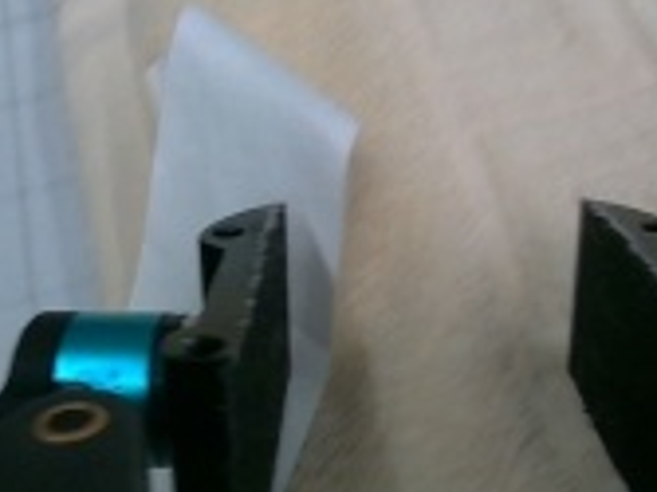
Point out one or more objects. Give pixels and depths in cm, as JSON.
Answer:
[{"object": "small white fabric label", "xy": [249, 167], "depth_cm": 13.0}]

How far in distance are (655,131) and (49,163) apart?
98mm

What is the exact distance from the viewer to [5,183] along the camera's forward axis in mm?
143

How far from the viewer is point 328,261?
0.119 m

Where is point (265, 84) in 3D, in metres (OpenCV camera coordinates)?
(-0.010, -0.027, 0.144)

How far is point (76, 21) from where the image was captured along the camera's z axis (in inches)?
6.24

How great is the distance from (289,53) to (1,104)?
5.1 centimetres

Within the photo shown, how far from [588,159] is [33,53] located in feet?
0.325

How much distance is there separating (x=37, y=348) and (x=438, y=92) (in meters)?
0.083

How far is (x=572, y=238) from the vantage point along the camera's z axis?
125 mm

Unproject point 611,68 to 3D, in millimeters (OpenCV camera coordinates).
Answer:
(46, -29, 137)

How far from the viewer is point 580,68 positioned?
0.138 m

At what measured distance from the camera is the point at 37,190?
14.2 centimetres

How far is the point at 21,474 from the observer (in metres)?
0.062

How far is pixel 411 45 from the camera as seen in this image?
0.145 metres
